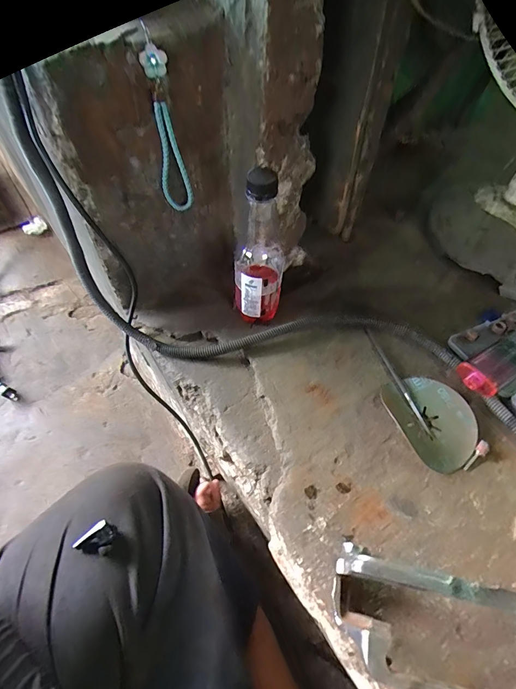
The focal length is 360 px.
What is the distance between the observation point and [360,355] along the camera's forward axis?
18.15 inches

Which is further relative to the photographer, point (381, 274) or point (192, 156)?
point (381, 274)

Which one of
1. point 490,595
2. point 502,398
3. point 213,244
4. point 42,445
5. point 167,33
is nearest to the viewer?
point 490,595

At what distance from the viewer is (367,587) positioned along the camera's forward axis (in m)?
0.313

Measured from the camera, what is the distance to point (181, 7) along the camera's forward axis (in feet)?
1.110

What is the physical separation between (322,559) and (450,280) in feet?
1.382

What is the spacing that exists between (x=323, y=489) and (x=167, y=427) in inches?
13.98

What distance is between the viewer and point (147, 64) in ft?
1.045

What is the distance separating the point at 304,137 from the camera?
419 mm

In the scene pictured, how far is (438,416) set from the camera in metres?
0.412

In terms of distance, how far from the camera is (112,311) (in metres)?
0.468

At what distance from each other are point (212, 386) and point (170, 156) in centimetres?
26.3

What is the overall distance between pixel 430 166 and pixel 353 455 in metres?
0.574

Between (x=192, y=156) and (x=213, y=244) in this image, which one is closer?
(x=192, y=156)

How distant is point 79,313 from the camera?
80.2 centimetres

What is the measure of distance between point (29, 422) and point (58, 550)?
1.338 ft

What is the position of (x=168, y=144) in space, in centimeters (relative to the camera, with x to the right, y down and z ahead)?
(-9.2, -20.6, 37.3)

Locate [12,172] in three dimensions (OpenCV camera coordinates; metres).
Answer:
(-0.864, -0.605, 1.274)

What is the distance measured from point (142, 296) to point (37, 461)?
0.346 metres

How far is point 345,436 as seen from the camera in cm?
39.8

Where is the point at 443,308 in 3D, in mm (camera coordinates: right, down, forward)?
(257, -50, 503)

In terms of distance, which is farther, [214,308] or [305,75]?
[214,308]

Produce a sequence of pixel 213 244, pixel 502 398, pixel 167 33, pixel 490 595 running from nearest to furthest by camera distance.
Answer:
1. pixel 490 595
2. pixel 167 33
3. pixel 502 398
4. pixel 213 244
